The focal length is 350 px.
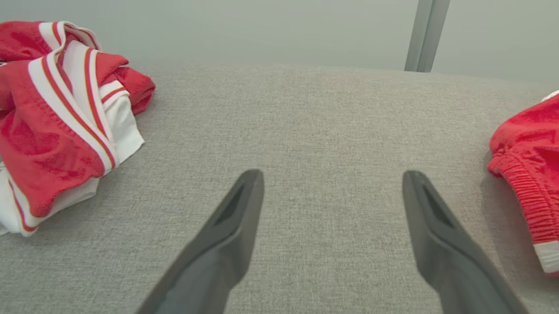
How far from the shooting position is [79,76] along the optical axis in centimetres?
27.2

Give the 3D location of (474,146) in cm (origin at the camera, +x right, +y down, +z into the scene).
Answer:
(17.2, -1.0, 28.8)

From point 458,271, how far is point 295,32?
64.7 centimetres

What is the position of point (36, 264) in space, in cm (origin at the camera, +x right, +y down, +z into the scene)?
(-13.7, 6.1, 20.7)

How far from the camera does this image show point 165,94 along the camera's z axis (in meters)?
0.36

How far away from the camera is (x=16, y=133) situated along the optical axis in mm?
225

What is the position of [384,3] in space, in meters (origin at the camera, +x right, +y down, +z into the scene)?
(0.191, -0.281, 0.614)

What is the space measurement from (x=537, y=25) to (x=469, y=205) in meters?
0.59

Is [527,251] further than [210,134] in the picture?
No

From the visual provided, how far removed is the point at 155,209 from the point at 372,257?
143 millimetres

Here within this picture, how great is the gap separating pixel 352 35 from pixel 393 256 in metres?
0.54

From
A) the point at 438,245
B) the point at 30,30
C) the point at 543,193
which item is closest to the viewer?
the point at 438,245

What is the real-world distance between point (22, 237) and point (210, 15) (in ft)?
1.78

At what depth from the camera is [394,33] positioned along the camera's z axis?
0.64 metres

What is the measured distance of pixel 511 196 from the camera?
0.24m

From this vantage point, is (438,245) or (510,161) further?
(510,161)

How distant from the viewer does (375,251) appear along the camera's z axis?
207 mm

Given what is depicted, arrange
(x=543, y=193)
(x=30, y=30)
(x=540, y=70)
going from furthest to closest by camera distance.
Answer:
(x=540, y=70)
(x=30, y=30)
(x=543, y=193)

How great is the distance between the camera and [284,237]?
0.22 metres

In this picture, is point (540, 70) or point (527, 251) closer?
point (527, 251)

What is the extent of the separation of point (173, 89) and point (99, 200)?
0.16 meters

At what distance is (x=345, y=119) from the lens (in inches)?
12.71

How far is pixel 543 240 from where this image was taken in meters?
0.17
